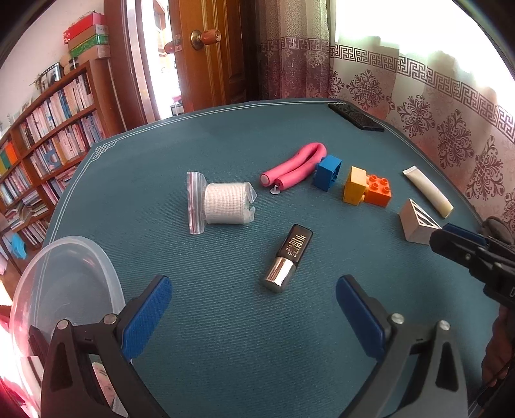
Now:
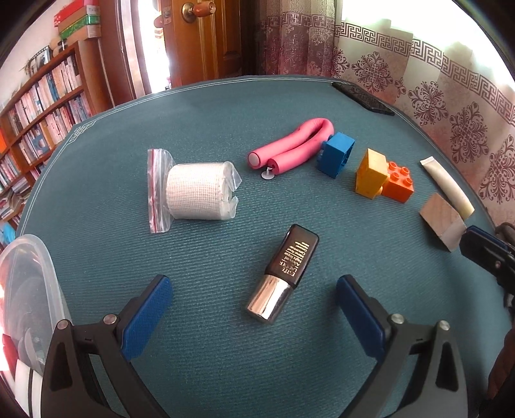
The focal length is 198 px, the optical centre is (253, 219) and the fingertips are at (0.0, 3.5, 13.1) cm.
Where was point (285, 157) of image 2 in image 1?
[288, 176]
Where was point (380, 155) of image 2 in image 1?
[362, 170]
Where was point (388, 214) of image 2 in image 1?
[370, 217]
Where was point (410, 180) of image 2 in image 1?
[388, 188]
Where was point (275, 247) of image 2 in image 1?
[282, 240]
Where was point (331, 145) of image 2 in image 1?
[322, 166]
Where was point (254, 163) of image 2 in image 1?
[265, 182]
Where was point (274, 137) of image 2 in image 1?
[279, 160]
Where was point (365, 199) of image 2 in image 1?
[351, 206]
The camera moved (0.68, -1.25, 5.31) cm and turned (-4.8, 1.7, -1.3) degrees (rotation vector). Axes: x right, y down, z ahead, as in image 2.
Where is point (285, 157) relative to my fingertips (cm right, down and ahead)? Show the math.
Match in image 1: (288, 176)
Lens distortion: small
Corrected for the turn = (288, 176) rotated by (4.8, -1.7, 1.3) degrees = (284, 159)
Disparity in y = 159 - 157 = 2 px, too small to triangulate
Depth ≈ 15.8 cm
Right of the camera ≈ 2.6 cm
Down from the camera ≈ -5.2 cm
Offset = (right, down, depth) - fingertips = (2.6, -5.2, 15.8) - (0.0, 3.5, 13.1) = (2.6, -8.7, 2.7) cm
Between the fingers? no
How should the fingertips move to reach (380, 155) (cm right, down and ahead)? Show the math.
Match in image 1: (362, 170)
Lens distortion: too large to triangulate
Depth ≈ 14.6 cm
Right of the camera ≈ 11.5 cm
Down from the camera ≈ -5.9 cm
Offset = (right, down, depth) - fingertips = (11.5, -5.9, 14.6) - (0.0, 3.5, 13.1) = (11.5, -9.4, 1.5) cm
Between the fingers? no
